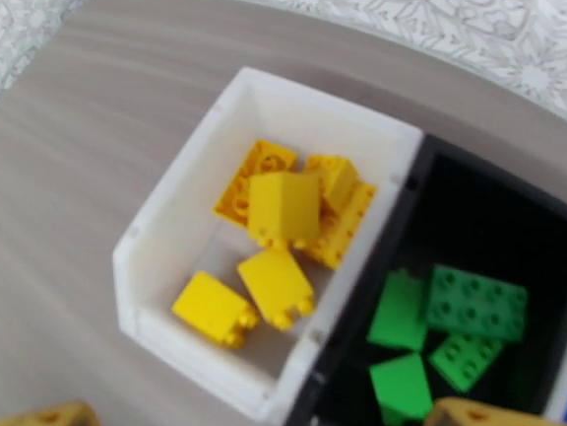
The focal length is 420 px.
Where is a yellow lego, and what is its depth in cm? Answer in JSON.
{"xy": [206, 303], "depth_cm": 24.6}
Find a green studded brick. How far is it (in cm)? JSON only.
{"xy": [398, 323], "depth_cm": 22.0}
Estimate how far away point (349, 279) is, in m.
0.192
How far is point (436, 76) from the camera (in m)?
0.318
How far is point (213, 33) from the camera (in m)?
0.381
